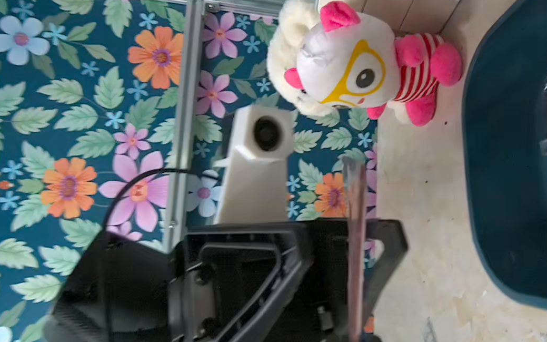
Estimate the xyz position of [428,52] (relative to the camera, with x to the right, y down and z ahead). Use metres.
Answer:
(0.179, -0.126, 0.371)

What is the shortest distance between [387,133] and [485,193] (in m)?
0.398

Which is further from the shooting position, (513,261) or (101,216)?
(101,216)

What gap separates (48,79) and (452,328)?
780 mm

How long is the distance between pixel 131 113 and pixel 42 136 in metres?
0.149

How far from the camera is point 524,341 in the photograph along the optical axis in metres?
0.253

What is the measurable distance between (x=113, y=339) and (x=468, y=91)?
27.4cm

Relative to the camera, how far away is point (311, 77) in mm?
367

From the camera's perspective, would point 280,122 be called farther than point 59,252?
No

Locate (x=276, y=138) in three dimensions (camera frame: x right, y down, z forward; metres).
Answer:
(0.004, -0.019, 0.216)

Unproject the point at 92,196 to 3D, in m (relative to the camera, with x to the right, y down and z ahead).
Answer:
(-0.319, 0.041, 0.745)

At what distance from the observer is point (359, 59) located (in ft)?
1.125

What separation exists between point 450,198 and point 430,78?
0.135m

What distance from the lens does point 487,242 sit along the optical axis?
0.702 feet

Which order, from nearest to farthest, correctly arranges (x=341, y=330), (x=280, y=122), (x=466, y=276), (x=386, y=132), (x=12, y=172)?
(x=341, y=330)
(x=280, y=122)
(x=466, y=276)
(x=386, y=132)
(x=12, y=172)

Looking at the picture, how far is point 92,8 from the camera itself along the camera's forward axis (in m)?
0.757

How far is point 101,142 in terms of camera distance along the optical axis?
0.749m

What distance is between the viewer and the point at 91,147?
74.7cm

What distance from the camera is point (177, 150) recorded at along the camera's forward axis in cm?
72.4

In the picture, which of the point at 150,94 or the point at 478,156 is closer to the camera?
the point at 478,156

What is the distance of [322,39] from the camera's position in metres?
0.346

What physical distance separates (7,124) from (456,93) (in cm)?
76.5

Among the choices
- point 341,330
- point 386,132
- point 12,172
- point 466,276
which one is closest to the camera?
point 341,330
